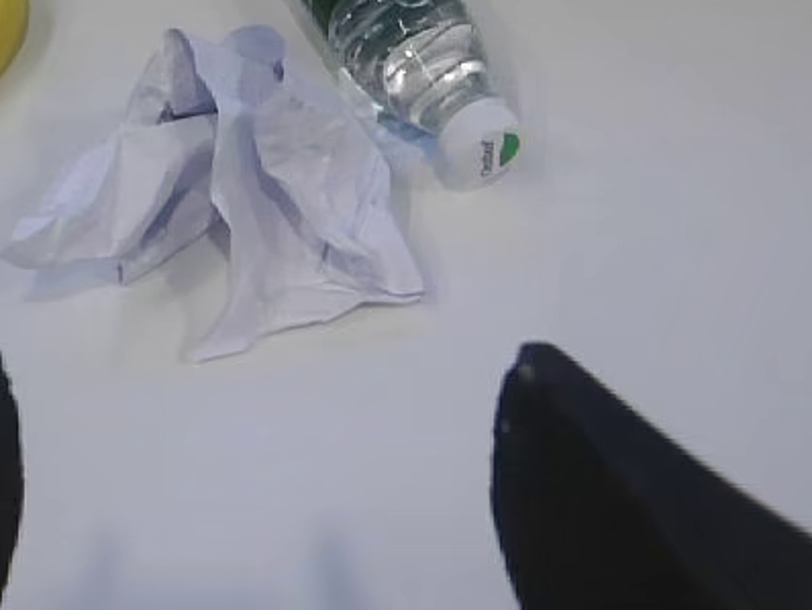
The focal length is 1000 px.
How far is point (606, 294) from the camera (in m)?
0.392
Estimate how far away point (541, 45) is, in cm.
48.3
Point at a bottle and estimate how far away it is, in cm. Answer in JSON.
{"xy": [394, 25], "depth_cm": 42.8}
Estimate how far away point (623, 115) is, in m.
0.451
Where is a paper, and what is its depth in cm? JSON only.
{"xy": [231, 137], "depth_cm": 37.0}
